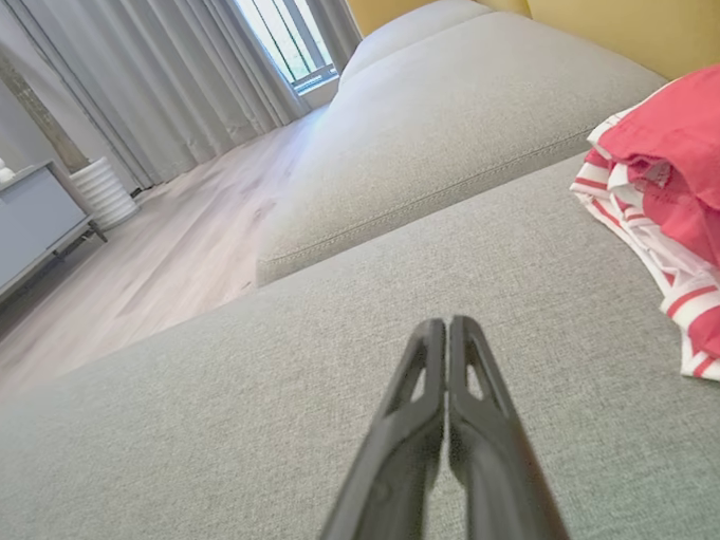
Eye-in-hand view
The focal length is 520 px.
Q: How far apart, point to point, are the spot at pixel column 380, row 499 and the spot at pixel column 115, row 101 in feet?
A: 13.8ft
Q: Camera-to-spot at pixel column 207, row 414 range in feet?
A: 1.0ft
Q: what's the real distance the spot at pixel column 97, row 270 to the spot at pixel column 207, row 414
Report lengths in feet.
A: 8.4ft
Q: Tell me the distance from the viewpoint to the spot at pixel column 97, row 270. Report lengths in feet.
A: 8.6ft
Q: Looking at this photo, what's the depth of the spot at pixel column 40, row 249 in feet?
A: 8.7ft
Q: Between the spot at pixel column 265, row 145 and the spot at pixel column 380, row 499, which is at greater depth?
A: the spot at pixel column 265, row 145
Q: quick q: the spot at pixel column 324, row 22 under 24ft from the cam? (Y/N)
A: Y
